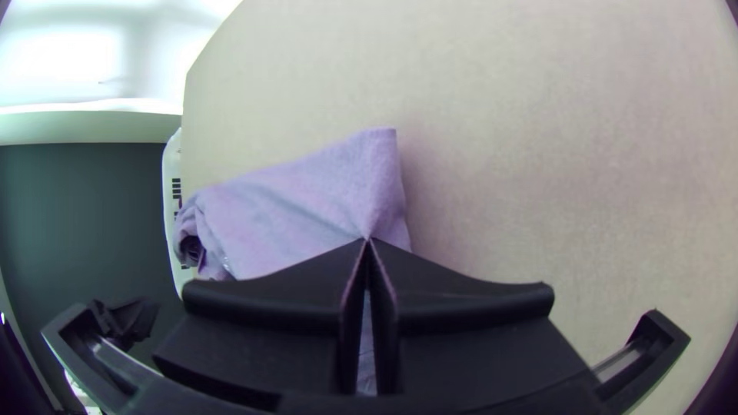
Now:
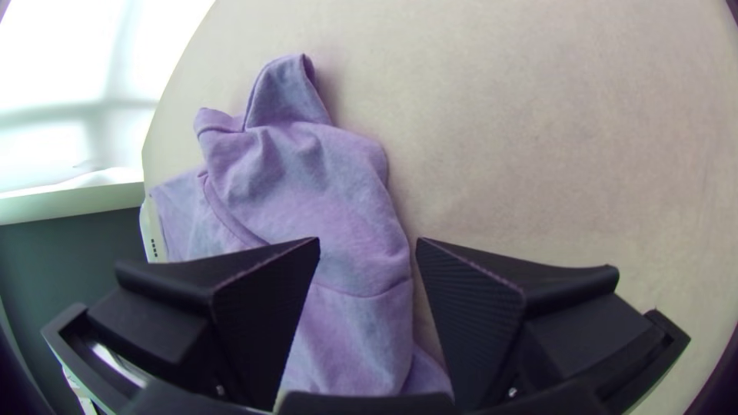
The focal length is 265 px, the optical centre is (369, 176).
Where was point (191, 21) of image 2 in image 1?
out of view
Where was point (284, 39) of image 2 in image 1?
out of view
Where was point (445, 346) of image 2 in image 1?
on the gripper
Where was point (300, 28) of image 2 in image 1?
out of view
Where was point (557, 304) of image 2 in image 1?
on the gripper
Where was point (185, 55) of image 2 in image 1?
out of view
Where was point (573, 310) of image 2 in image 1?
on the gripper
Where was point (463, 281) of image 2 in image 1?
on the gripper
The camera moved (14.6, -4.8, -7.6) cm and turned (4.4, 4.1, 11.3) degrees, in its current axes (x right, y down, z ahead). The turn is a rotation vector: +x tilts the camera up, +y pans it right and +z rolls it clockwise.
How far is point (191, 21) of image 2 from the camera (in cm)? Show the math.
Match in image 1: out of view, so can't triangulate
Estimated depth ≈ 32.4 cm
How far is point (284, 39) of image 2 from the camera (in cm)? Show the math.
Match in image 1: out of view, so can't triangulate
Estimated depth ≈ 17.1 cm
